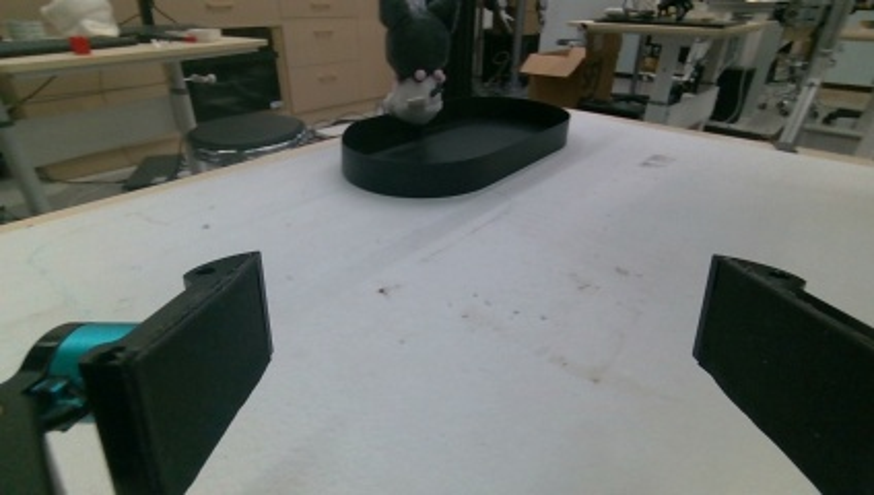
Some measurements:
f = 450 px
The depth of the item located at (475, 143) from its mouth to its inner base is 0.029 meters.
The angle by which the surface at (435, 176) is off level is 88 deg.
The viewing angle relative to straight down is 60 deg.
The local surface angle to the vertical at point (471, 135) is 89 deg.
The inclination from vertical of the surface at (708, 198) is 90 deg.
